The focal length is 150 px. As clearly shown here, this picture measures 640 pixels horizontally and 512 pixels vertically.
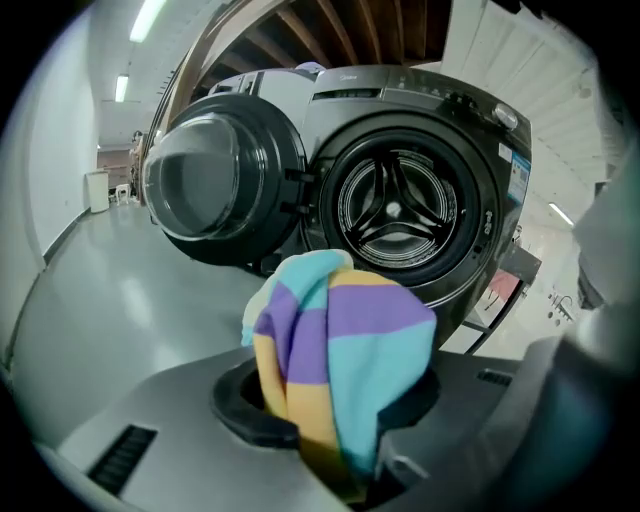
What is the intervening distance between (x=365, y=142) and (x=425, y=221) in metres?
0.56

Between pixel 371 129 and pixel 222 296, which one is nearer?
pixel 371 129

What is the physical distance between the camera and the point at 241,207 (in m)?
0.30

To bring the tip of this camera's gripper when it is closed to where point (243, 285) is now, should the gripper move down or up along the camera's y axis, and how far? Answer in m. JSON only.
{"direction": "down", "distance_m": 0.085}

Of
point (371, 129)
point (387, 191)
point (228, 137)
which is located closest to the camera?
point (228, 137)

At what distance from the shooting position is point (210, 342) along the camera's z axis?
1.263 feet

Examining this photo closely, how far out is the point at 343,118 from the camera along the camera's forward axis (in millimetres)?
282

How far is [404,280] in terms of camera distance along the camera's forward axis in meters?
0.36

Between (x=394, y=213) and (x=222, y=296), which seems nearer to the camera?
(x=222, y=296)

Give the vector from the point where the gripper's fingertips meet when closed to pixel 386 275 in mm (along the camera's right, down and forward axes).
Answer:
(159, -6, 266)

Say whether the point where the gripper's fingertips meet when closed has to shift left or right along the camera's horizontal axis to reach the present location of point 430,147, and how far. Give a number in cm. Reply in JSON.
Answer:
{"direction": "right", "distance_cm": 22.6}

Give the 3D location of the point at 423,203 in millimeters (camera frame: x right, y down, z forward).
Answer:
(497, -267, 641)

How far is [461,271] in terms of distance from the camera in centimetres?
28.2

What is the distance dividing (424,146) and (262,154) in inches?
14.08

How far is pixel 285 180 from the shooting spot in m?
0.32

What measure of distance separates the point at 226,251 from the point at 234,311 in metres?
0.28

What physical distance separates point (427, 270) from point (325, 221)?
11.40 inches

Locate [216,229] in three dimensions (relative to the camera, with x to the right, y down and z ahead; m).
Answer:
(-0.225, -0.059, 0.278)

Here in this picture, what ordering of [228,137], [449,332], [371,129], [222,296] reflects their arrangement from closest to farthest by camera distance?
[228,137], [371,129], [449,332], [222,296]

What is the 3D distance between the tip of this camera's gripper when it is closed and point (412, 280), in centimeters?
32.3

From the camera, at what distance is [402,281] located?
35.9cm

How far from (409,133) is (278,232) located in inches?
15.41

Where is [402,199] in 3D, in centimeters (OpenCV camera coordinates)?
(40.1, -29.2, 67.9)

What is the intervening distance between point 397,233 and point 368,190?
27.4 centimetres

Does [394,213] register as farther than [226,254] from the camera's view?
Yes

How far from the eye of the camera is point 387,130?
0.26 m

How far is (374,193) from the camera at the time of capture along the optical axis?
72.7cm
